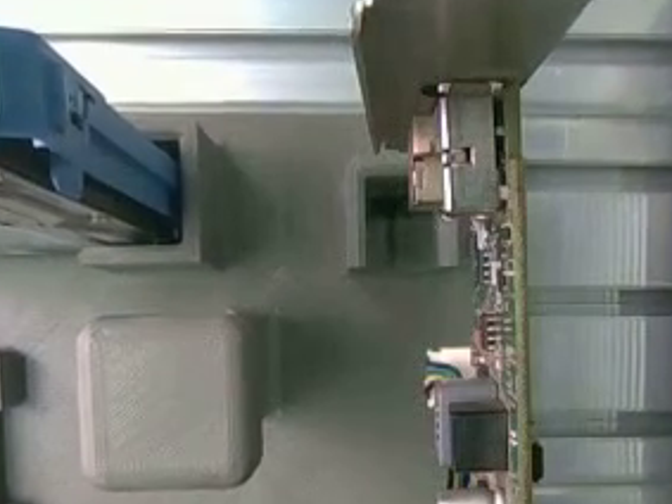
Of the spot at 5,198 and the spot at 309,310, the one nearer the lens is the spot at 5,198.
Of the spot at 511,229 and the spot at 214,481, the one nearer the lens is the spot at 511,229.
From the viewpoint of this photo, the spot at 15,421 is 29.5 cm away.
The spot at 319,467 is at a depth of 29.2 cm.
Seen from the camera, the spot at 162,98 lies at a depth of 30.8 cm.
